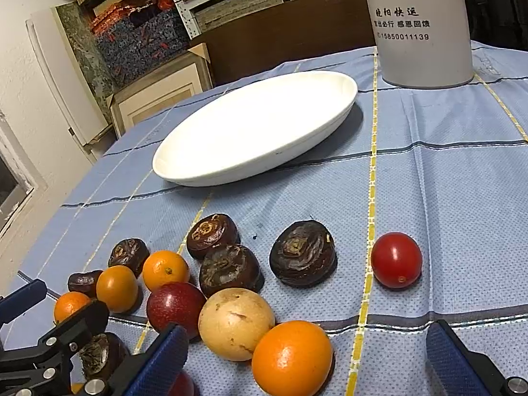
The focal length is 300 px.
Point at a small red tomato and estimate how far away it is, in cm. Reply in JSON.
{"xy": [396, 256], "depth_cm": 14.8}
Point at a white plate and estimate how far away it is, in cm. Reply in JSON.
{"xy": [265, 124], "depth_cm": 35.0}
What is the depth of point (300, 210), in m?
0.228
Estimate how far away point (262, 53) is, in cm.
100.5
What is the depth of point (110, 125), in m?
1.245
